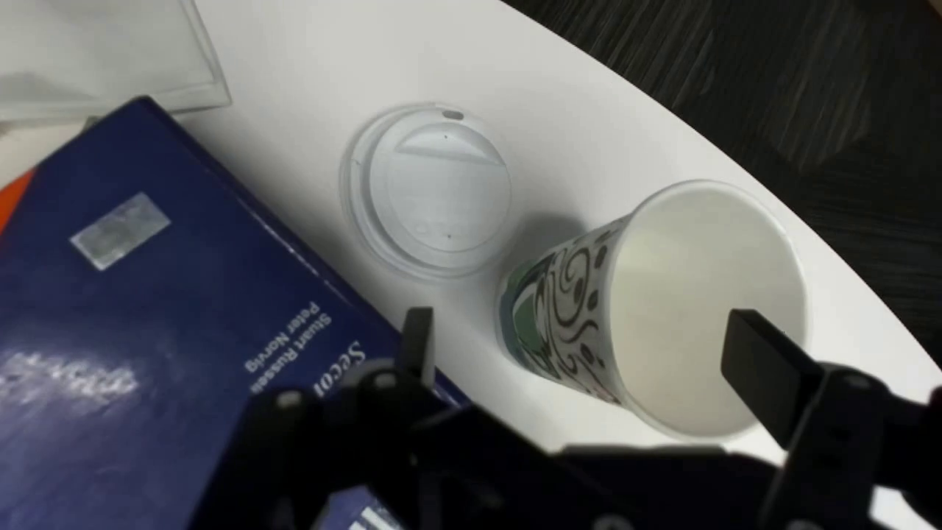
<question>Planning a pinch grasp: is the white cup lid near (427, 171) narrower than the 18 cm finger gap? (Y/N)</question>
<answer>Y</answer>
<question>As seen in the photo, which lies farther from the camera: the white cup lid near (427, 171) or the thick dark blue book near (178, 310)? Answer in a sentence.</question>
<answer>The white cup lid is further away.</answer>
